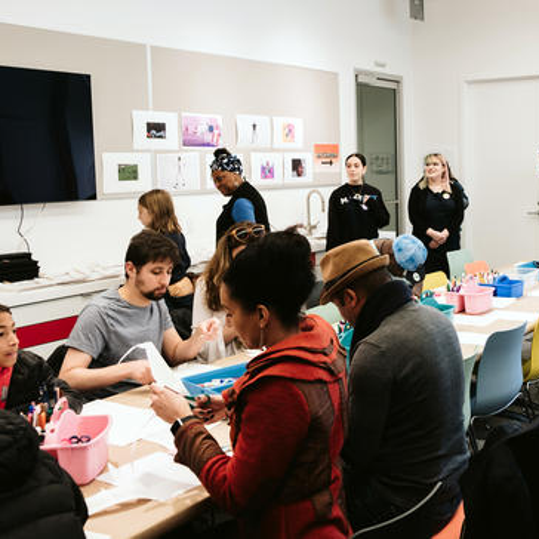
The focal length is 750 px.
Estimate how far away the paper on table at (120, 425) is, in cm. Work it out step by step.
Endpoints: (82, 409), (153, 424)
True size ≈ 24.9 cm
Size in pixels = √((153 − 82)² + (424 − 409)²) = 73 px
Distance from the camera = focal length × true size ÷ size in pixels = 750 × 24.9 ÷ 73 = 255.8 cm
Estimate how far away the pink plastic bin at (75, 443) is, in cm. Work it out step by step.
Endpoints: (77, 414), (78, 485)
True size ≈ 19.6 cm
Size in pixels = √((78 − 77)² + (485 − 414)²) = 71 px
Distance from the camera = focal length × true size ÷ size in pixels = 750 × 19.6 ÷ 71 = 207.0 cm
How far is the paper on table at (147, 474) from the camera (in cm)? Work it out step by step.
Endpoints: (105, 474), (199, 485)
True size ≈ 26.4 cm
Size in pixels = √((199 − 105)² + (485 − 474)²) = 95 px
Distance from the camera = focal length × true size ÷ size in pixels = 750 × 26.4 ÷ 95 = 208.4 cm
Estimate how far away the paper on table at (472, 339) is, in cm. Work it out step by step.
Endpoints: (458, 335), (488, 337)
True size ≈ 14.8 cm
Size in pixels = √((488 − 458)² + (337 − 335)²) = 30 px
Distance from the camera = focal length × true size ÷ size in pixels = 750 × 14.8 ÷ 30 = 370.0 cm
